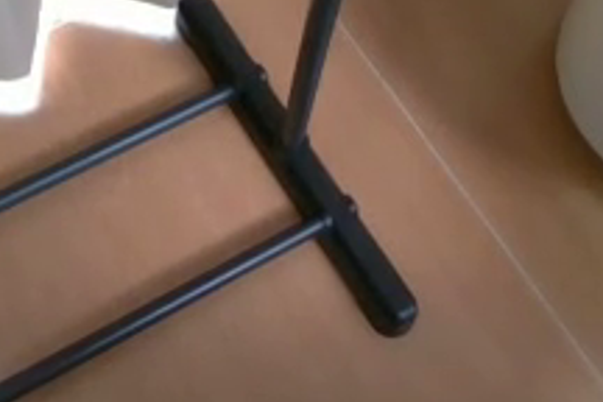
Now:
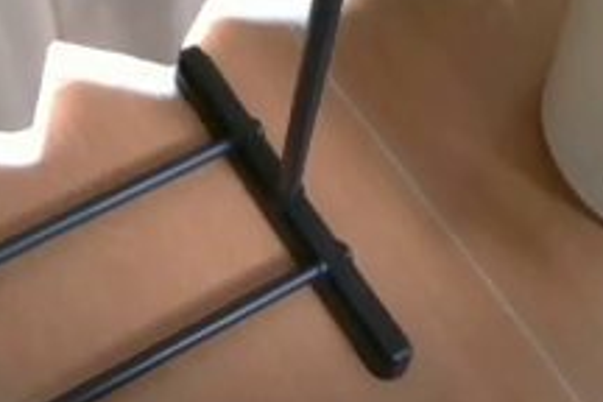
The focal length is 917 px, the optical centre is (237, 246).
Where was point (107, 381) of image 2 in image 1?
[105, 337]
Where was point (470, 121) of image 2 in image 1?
[482, 69]
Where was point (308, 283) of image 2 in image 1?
[312, 237]
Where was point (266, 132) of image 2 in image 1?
[270, 78]
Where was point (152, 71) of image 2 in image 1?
[150, 12]
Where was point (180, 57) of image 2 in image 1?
out of view
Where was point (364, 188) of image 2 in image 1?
[371, 138]
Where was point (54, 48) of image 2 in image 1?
out of view
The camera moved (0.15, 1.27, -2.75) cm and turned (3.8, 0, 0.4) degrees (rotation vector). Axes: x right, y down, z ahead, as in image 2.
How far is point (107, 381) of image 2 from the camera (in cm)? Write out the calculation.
Match in image 1: (105, 337)
Lens distortion: small
Without the rotation = (105, 337) rotated by (-3.8, 0, -0.4) degrees = (105, 400)
Disparity in y = 400 − 381 = 19 px
Pixels from centre = 400 − 246 = 154 px
Depth = (focal length × move down − pixels from centre × move ahead) / disparity = (917 × 1.27 − 154 × (-2.75)) / 19 = (1164.59 − (-423.5)) / 19 = 1588.09 / 19 = 83.6 cm
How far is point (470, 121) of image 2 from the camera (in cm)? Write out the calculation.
Match in image 1: (482, 69)
Lens distortion: small
Without the rotation = (482, 69) rotated by (-3.8, 0, -0.4) degrees = (478, 130)
Disparity in y = 130 − 121 = 9 px, too small to triangulate
Depth ≈ 101.0 cm
